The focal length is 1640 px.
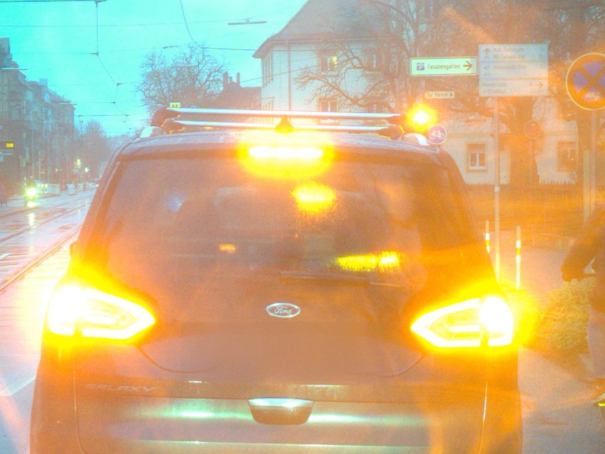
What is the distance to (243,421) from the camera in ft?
18.1

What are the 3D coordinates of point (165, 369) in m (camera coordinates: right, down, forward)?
(-0.47, 0.48, 5.58)

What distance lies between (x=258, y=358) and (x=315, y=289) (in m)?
0.30

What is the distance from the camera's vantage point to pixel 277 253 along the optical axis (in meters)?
5.56

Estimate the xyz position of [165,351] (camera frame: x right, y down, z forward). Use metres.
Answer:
(-0.46, 0.42, 5.55)

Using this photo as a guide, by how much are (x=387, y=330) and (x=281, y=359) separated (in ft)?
1.21

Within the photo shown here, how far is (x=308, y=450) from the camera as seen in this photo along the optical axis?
18.1ft

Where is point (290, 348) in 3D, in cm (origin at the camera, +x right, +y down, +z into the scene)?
(-4, 41, 558)

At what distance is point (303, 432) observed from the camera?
18.0 ft

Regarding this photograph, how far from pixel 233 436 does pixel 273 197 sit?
811mm

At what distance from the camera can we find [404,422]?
5.50 metres

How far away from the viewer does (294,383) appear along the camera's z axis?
5509mm

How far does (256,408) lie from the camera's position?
5.49 metres

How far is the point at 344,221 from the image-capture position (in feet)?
18.1

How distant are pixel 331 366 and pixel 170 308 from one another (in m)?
0.59

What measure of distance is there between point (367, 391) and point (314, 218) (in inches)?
23.8

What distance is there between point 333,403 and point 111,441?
765 mm

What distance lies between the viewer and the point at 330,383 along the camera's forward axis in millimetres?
5483
